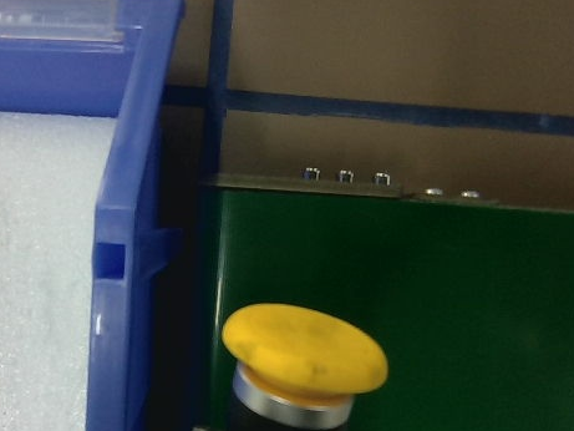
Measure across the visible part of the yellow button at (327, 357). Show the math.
True size ≈ 4.0 cm
Opposite edges: (224, 337), (386, 369)
Size in the image = √((386 − 224)² + (369 − 337)²) = 165 px
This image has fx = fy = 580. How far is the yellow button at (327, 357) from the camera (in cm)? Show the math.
Distance from the camera = focal length × true size ÷ size in the image = 580 × 4.0 ÷ 165 = 14.1 cm
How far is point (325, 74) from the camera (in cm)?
29.3
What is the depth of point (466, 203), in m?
0.229
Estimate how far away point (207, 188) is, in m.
0.234
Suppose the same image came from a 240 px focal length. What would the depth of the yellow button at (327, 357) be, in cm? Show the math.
Distance from the camera = focal length × true size ÷ size in the image = 240 × 4.0 ÷ 165 = 5.8 cm
